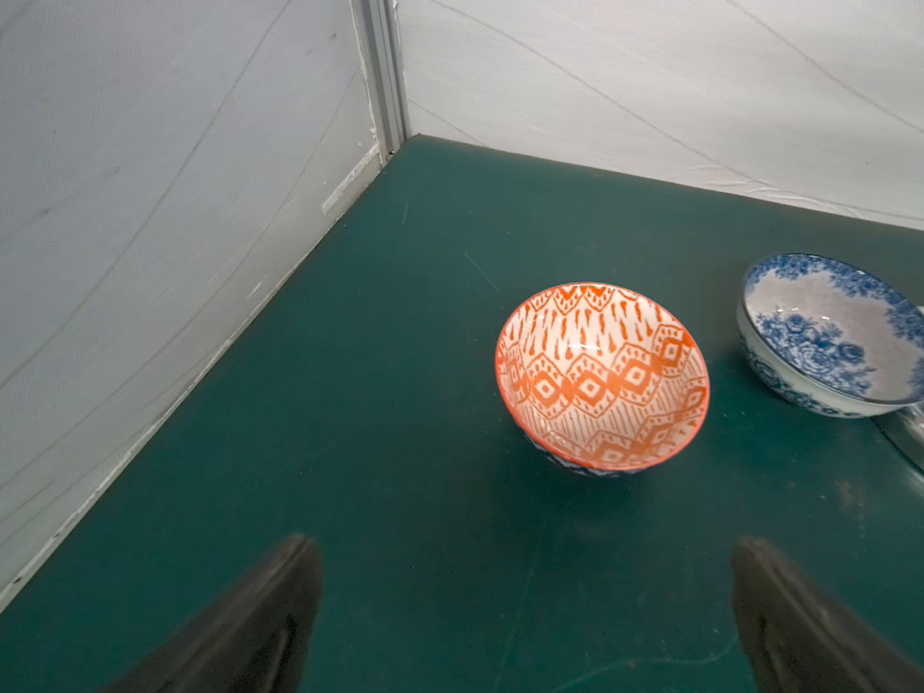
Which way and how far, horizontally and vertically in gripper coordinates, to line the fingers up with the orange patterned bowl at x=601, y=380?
The gripper should go 1.8 inches to the right and 2.4 inches down.
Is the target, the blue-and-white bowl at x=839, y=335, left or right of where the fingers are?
The answer is right.
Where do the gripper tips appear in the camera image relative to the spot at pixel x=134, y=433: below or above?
In the camera image, the gripper tips are below the spot at pixel x=134, y=433.
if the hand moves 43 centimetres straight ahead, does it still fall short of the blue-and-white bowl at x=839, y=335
no
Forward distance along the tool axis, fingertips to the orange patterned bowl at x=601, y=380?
6.3 inches or so.
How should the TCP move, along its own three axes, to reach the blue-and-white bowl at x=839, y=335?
Measured from the fingertips in the tool frame, the blue-and-white bowl at x=839, y=335 lies 8.4 inches to the right, 2.0 inches down and 7.7 inches forward.
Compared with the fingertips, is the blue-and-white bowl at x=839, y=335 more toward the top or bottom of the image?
The blue-and-white bowl at x=839, y=335 is closer to the top edge than the fingertips.
